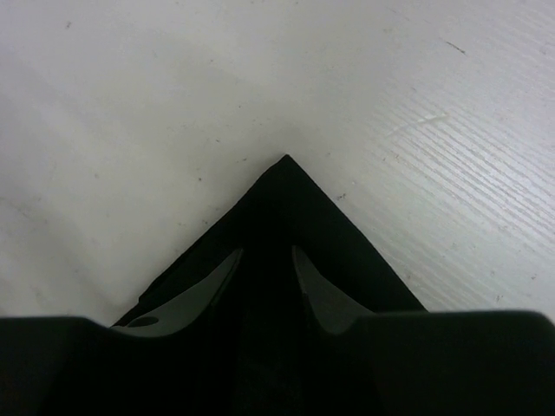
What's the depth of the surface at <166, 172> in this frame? approximately 7.7 inches
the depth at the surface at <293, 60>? approximately 6.7 inches
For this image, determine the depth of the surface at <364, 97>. approximately 6.6 inches
